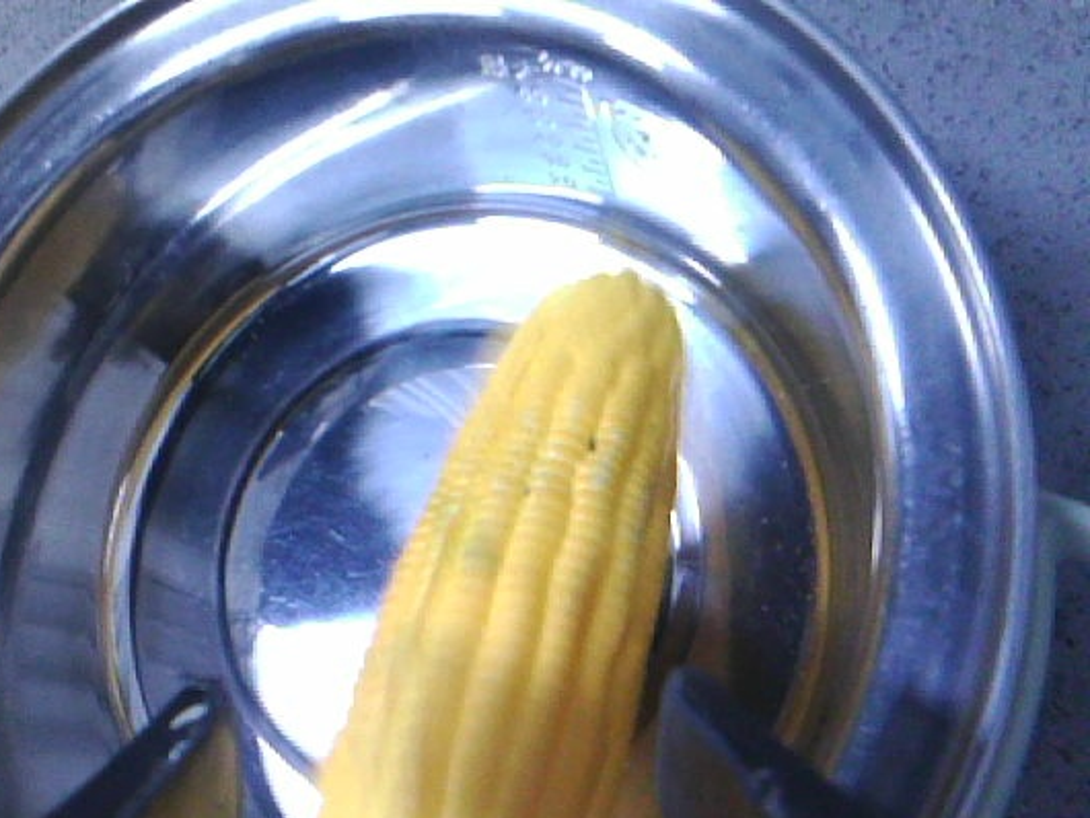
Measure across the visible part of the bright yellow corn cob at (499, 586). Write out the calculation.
True size ≈ 5.1 cm
Edge pixels: (403, 553), (648, 639)
Apparent size = sqrt((648 - 403)^2 + (639 - 553)^2) = 260 px
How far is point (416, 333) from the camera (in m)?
0.285
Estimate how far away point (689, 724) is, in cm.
9.7
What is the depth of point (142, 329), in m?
0.272
